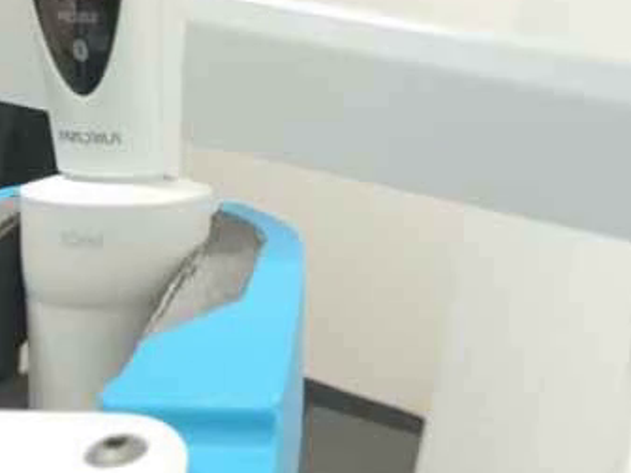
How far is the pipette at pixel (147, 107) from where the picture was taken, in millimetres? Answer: around 116 millimetres
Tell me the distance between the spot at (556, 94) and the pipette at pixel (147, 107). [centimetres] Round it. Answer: around 14 centimetres
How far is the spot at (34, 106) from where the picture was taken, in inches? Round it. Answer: around 11 inches
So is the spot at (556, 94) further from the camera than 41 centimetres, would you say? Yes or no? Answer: no
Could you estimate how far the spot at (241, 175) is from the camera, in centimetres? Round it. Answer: around 111 centimetres
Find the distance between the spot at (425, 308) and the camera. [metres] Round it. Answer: around 1.05 metres
